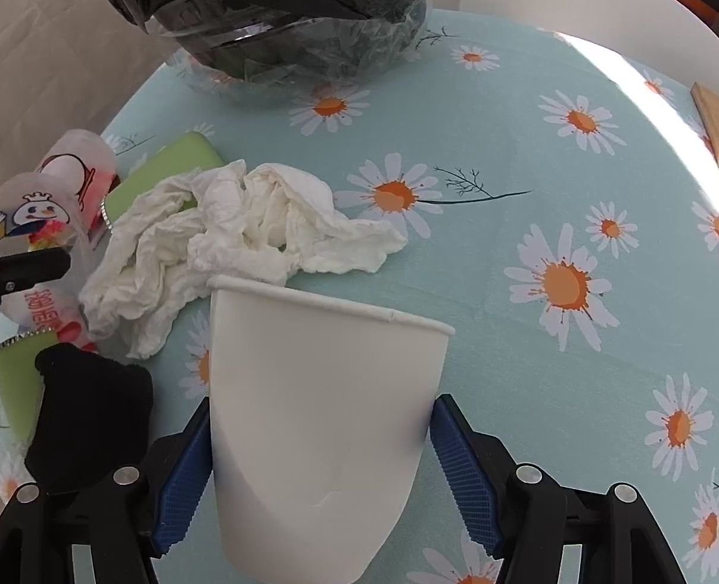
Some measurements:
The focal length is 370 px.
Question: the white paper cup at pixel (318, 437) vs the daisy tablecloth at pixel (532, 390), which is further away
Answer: The daisy tablecloth, it's more distant.

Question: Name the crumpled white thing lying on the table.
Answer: It looks like a crumpled tissue or thin white cloth.

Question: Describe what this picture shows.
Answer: A gripper with blue pads holds a plain white cup above a light blue daisy-print tablecloth, with a crumpled white tissue or cloth, a black cloth-like item, green pieces and clear plastic cups nearby.

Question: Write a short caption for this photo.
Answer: Gripper holding a white cup over a daisy tablecloth

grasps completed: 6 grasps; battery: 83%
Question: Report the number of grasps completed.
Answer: 6 grasps

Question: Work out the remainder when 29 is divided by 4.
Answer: 1

